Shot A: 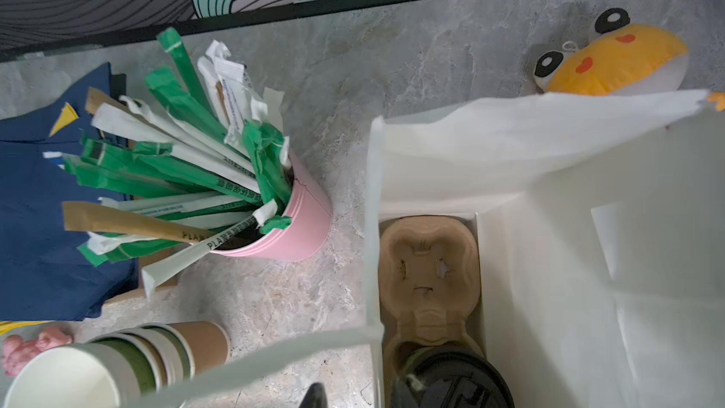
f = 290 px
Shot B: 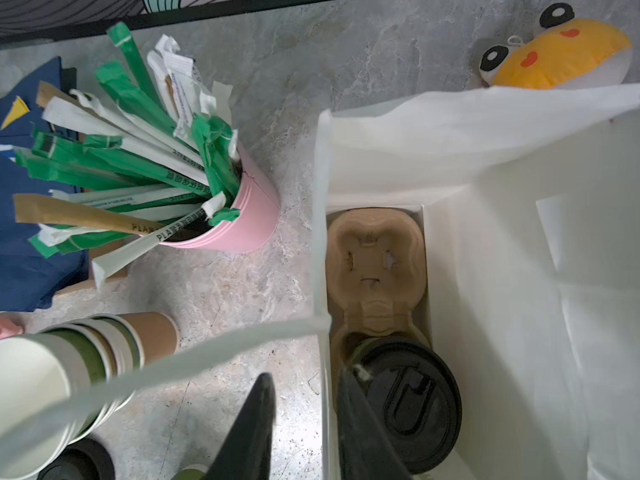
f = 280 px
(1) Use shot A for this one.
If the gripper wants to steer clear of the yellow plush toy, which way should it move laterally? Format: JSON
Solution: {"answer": "left"}
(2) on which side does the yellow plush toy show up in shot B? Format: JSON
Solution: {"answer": "right"}
